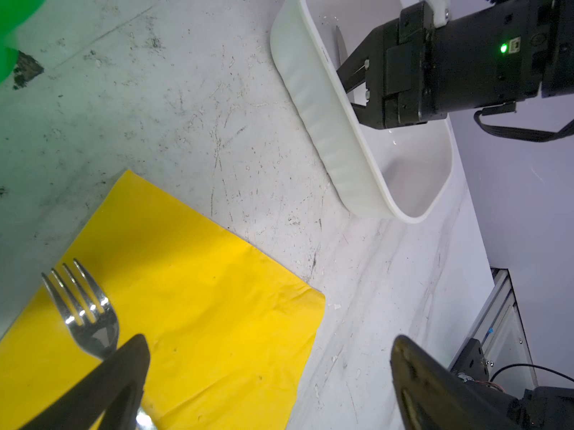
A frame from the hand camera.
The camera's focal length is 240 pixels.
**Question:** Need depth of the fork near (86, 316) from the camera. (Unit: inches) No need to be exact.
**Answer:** 5 in

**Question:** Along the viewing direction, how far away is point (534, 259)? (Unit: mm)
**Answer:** 515 mm

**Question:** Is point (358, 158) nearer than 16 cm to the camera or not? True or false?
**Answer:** false

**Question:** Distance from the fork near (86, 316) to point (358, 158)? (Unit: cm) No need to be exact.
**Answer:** 22 cm

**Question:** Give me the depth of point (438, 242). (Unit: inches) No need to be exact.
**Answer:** 16 in

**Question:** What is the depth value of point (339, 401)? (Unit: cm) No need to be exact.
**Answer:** 25 cm

